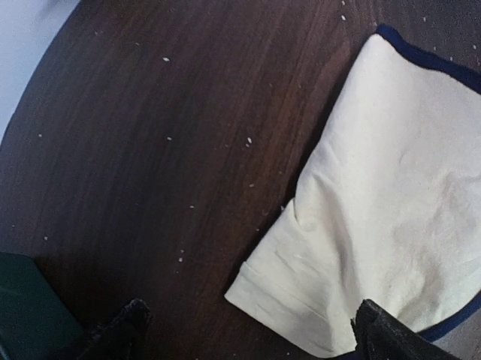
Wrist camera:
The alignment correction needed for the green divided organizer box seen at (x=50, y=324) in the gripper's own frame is 14.6 centimeters left and 5.8 centimeters down.
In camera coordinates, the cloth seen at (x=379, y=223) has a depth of 12.0 centimeters.
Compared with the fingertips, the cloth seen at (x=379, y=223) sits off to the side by 6.8 centimeters right.
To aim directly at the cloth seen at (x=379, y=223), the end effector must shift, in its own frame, up.
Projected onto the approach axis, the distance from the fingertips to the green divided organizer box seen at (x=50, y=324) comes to 1.1 centimeters.
